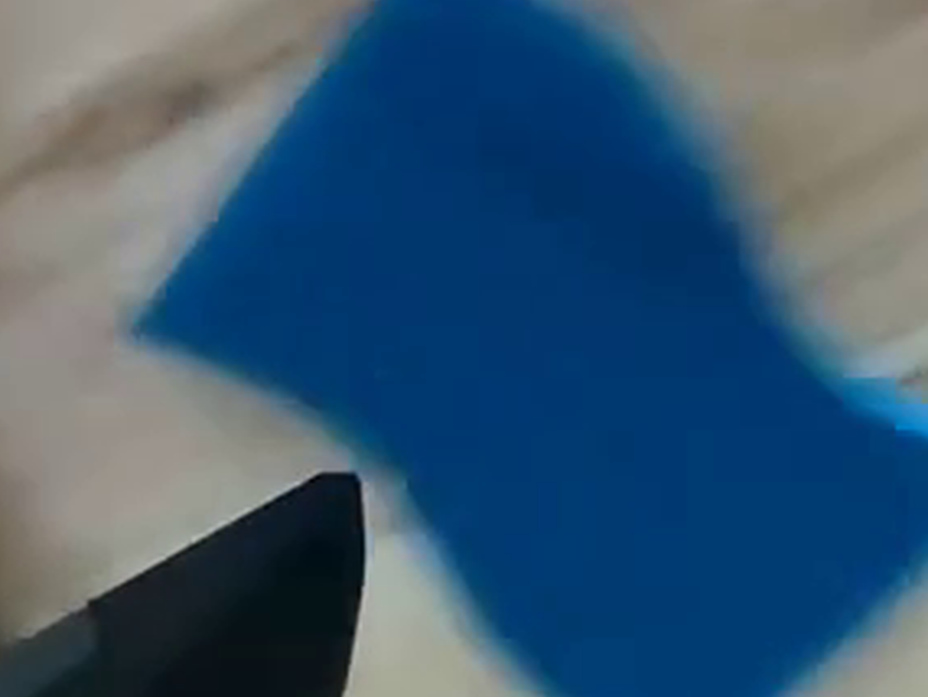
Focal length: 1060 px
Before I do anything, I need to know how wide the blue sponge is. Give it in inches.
around 2.6 inches

